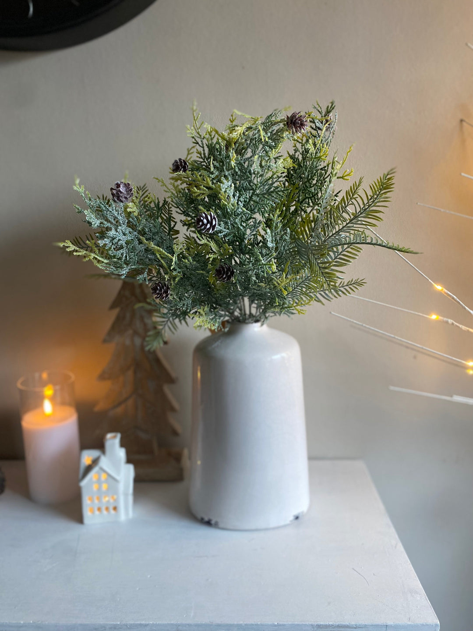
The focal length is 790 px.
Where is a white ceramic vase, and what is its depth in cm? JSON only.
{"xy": [248, 429], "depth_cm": 89.7}
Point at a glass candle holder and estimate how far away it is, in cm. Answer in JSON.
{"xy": [50, 434], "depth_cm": 98.5}
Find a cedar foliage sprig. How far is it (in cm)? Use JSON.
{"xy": [252, 226], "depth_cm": 84.6}
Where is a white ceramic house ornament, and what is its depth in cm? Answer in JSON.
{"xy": [106, 483], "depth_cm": 93.6}
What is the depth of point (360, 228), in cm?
86.4
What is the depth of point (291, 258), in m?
0.856
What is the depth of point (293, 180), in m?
0.849
